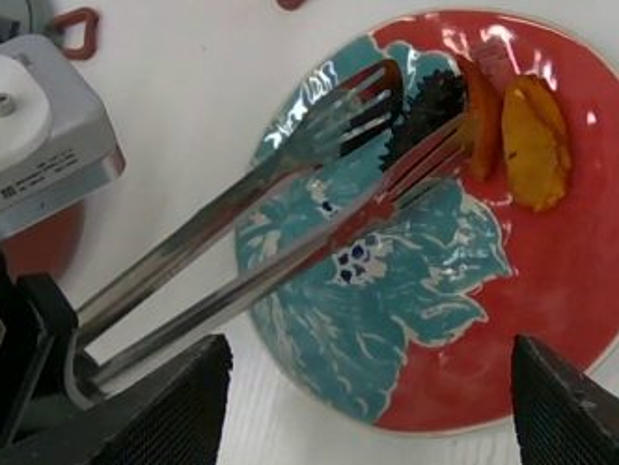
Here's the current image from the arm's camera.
Measured in 3D, the distance from point <192, 38> to point <150, 133> is 2.7 inches.
Comparing point <73, 335> with point <420, 189>, the nearer to the camera is point <73, 335>.
Looking through the camera, point <226, 361> is about 5.8 inches away.
Judging by eye, point <38, 98> is 7.1 inches from the camera.
From the viewpoint of this photo, point <192, 38> is 18.9 inches away.
